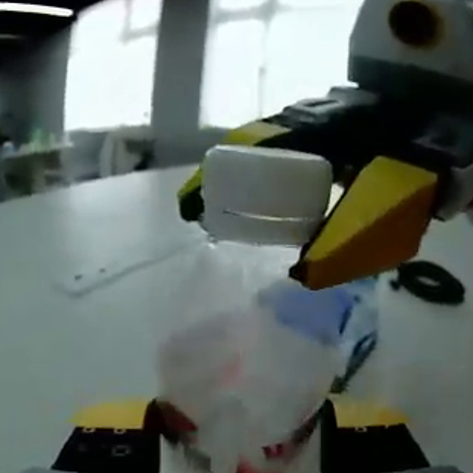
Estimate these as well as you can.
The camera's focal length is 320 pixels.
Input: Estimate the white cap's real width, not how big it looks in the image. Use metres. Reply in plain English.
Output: Probably around 0.030 m.
